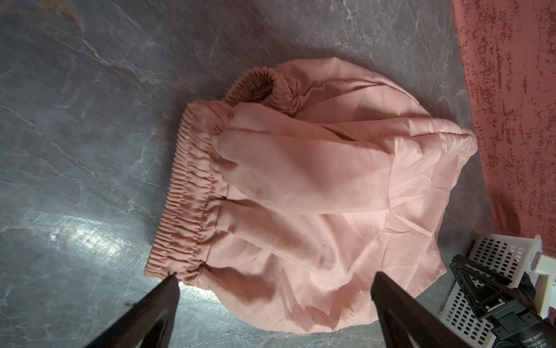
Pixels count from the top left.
**Along the approach direction, how far must the gripper still advance to reach the pink cloth near x=279, y=235, in centimetres? Return JSON.**
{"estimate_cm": 5.7}

**How far across, left or right, is the pink cloth near x=279, y=235 from the jaws, in centimetres? Return JSON. Use signs: + is right.**
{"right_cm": 0.4}

